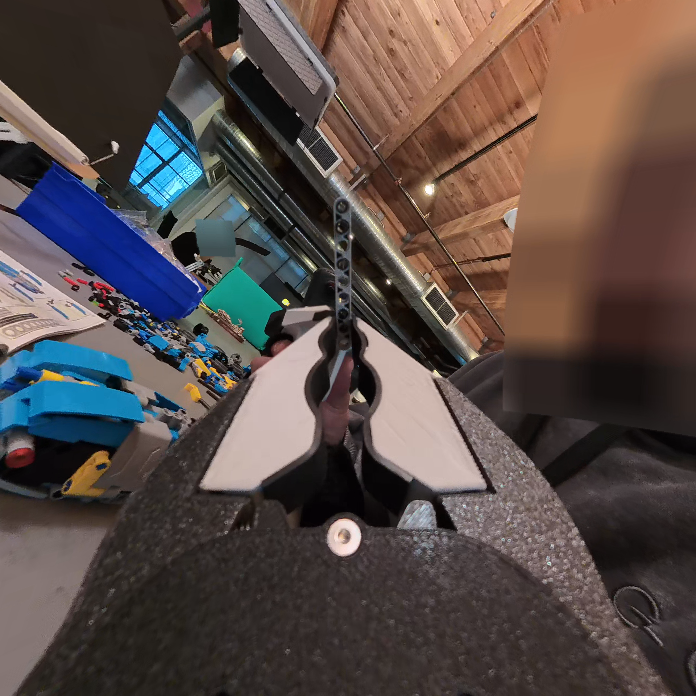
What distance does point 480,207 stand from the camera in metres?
3.37

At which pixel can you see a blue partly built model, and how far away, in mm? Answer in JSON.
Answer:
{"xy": [67, 406], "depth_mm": 133}

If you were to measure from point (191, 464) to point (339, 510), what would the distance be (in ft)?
0.94

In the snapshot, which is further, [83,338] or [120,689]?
[83,338]

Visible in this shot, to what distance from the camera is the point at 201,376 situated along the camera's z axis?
48.1 centimetres

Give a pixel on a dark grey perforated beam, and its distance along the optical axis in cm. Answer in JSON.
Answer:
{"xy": [342, 256], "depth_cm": 13.8}

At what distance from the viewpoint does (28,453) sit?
4.83 inches

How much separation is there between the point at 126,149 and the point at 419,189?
395.1 cm

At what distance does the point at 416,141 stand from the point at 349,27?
1.16m

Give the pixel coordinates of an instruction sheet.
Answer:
[34,305]

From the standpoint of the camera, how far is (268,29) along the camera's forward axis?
62.9 centimetres

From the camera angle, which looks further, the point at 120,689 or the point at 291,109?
the point at 291,109

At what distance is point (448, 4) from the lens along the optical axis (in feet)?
7.04

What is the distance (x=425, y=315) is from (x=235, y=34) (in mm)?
4106

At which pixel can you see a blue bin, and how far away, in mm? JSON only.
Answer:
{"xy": [102, 241], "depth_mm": 512}

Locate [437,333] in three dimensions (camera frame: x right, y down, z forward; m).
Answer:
(1.484, -0.244, 4.851)

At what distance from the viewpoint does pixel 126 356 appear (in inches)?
13.57

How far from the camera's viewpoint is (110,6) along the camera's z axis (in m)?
0.38

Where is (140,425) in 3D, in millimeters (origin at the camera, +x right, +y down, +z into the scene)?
(-118, 44, 166)

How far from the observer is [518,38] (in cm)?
201.2

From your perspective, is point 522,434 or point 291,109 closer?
point 522,434
